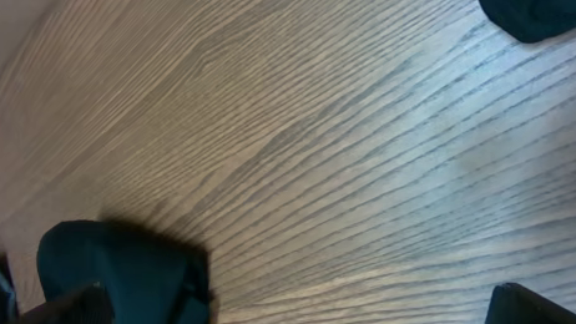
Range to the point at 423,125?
Maybe 25.8 centimeters.
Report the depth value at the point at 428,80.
The camera is 25.2 centimeters from the point at 428,80.
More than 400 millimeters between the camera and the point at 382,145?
nope
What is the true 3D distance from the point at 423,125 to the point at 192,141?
Roughly 20.4 centimeters in a straight line.
